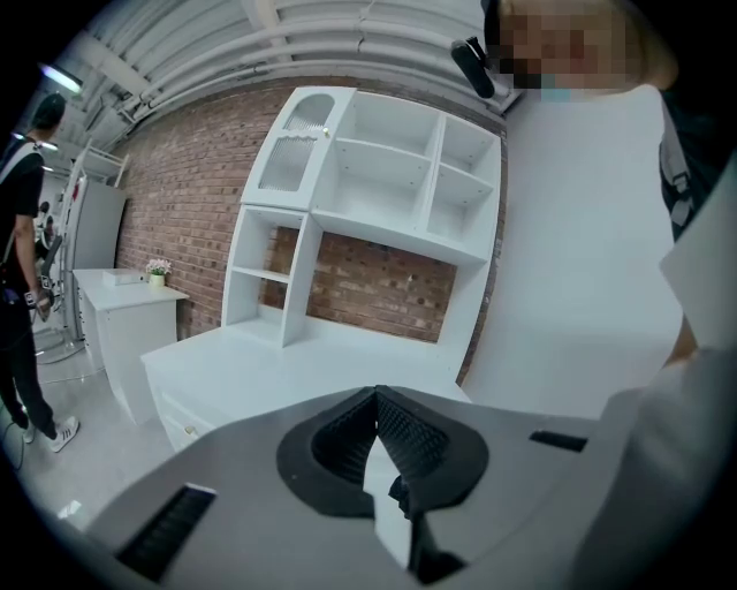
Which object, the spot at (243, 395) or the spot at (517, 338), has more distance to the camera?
the spot at (517, 338)
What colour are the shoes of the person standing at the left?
White
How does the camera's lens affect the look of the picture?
It is a wide fisheye view, with curved lines and dark corners.
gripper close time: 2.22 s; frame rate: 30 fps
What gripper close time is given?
2.22 s
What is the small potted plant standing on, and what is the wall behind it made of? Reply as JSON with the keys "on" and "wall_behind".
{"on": "white cabinet", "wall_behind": "brick"}
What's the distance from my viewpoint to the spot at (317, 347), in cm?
68.2 centimeters
